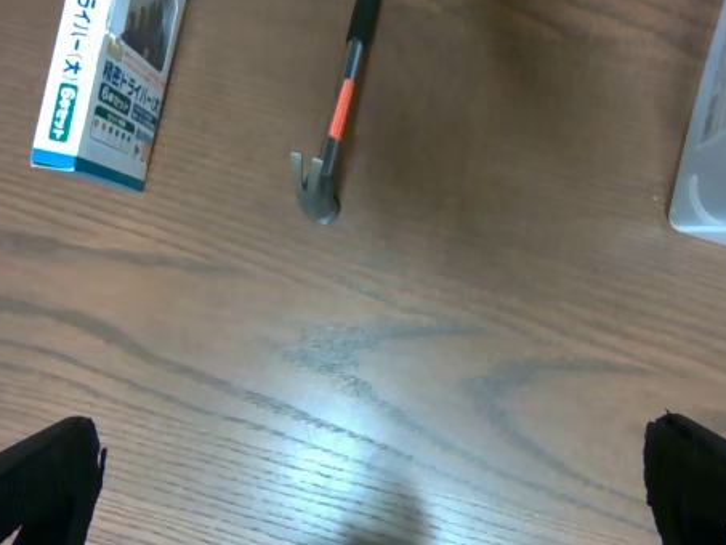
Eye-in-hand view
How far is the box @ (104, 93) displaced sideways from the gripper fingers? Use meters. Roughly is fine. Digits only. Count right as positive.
-0.14
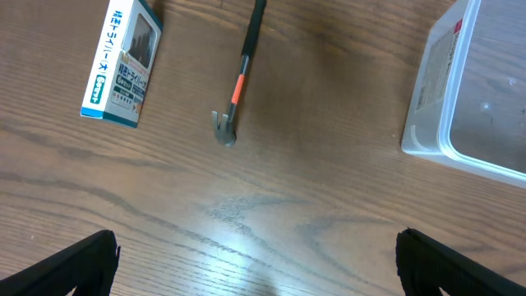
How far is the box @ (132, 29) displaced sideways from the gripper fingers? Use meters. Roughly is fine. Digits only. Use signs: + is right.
-0.13
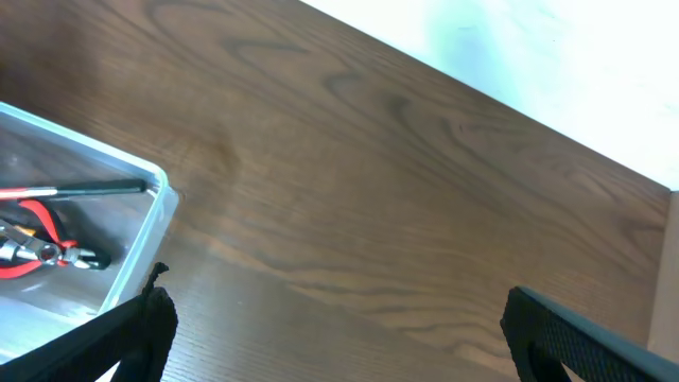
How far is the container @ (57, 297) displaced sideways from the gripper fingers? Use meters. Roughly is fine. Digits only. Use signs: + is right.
-0.29
